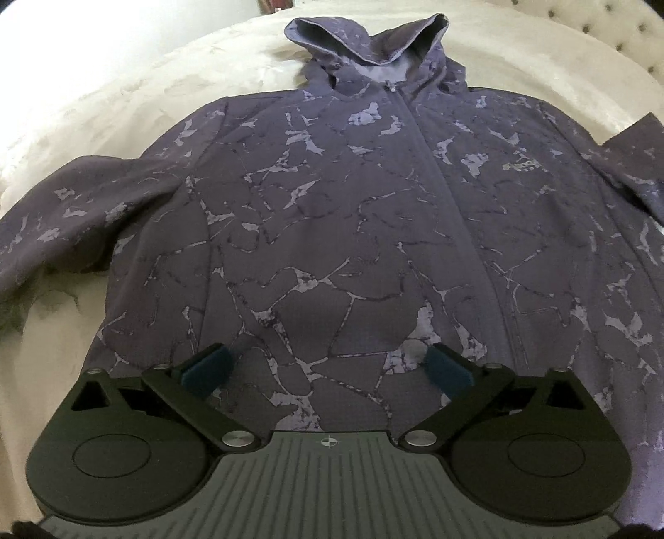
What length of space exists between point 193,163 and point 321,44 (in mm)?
253

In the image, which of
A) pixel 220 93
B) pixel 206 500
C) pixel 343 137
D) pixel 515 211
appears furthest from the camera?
pixel 220 93

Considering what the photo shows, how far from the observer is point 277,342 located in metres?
0.13

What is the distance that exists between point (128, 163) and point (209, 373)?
20.2 cm

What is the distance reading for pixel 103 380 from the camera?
75 mm

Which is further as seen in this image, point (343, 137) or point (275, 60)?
point (275, 60)

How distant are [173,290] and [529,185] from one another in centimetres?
24.1

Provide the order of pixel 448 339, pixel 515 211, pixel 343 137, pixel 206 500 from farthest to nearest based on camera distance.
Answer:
pixel 343 137
pixel 515 211
pixel 448 339
pixel 206 500

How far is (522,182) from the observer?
0.19m

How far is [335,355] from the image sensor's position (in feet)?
0.41

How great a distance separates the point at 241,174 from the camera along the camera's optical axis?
19.5cm

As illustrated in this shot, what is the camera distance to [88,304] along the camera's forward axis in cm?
15.0

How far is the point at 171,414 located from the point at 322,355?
6.7cm

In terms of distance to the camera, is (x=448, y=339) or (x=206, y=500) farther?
(x=448, y=339)

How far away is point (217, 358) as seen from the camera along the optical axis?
11.5 centimetres

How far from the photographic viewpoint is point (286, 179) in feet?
0.63

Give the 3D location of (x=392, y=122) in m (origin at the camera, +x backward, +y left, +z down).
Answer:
(-0.236, -0.055, -0.135)

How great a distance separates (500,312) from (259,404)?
0.12 meters

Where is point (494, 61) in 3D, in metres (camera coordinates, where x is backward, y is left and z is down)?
(-0.363, -0.275, -0.363)

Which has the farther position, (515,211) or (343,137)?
(343,137)

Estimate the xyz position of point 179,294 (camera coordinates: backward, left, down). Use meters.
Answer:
(-0.141, 0.072, 0.006)

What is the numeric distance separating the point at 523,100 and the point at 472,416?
0.35 metres

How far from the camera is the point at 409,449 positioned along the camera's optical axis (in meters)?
0.06
